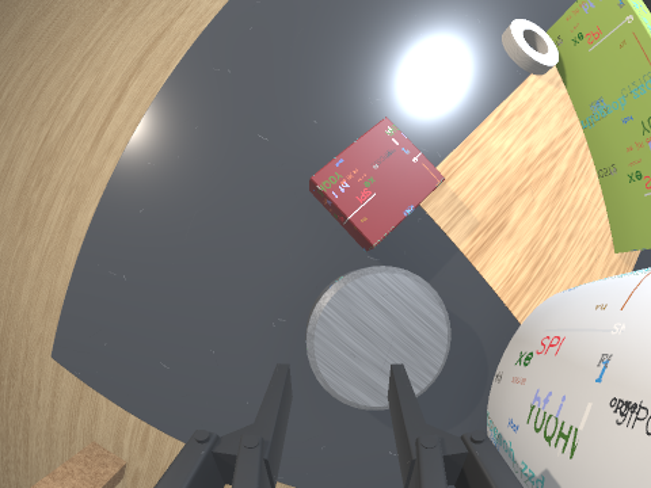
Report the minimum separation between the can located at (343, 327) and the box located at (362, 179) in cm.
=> 1
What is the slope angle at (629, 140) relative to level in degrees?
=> 90
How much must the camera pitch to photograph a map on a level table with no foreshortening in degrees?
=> 7
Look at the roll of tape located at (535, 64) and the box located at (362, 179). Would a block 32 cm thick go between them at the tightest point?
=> no
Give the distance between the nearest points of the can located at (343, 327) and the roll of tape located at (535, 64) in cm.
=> 24
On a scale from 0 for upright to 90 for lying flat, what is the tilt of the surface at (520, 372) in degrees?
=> 10
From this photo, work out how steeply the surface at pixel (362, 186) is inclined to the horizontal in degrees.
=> 0
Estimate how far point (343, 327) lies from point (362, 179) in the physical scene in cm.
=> 9
